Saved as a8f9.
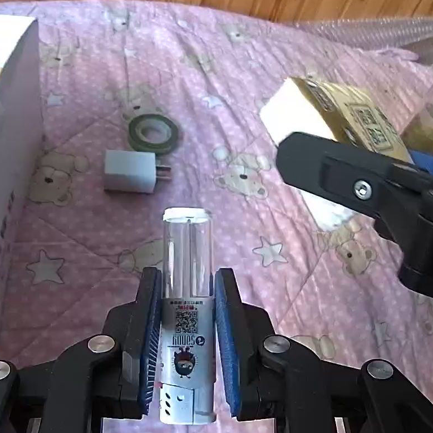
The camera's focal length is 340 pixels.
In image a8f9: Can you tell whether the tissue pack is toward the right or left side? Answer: right
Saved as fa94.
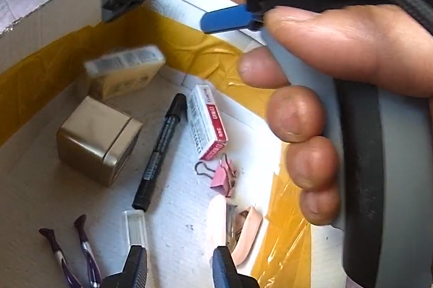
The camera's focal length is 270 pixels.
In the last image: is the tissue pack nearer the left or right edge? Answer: left
